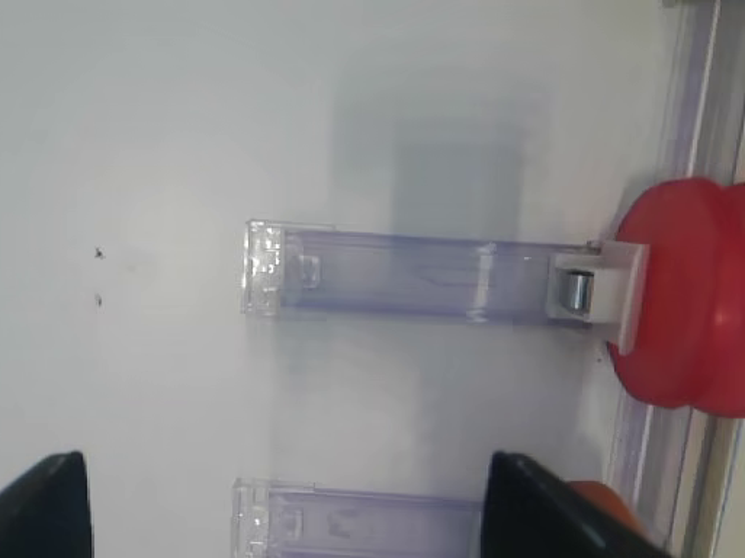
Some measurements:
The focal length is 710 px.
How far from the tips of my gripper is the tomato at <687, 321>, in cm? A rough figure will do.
It measures 17 cm.
